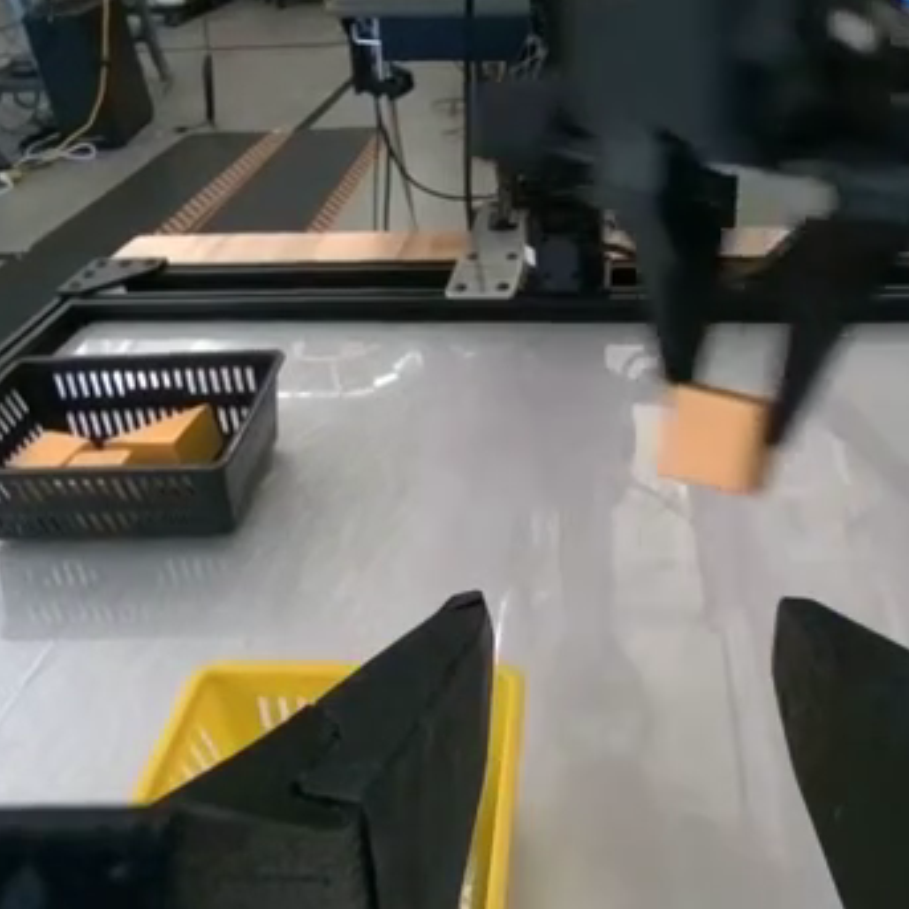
Of the two upright gridlines in a rule-of-thirds overlay, which one, left or right, is more distant from the yellow basket at 242,698? right
Would turning the camera right swing it away from or toward the yellow basket at 242,698? away from
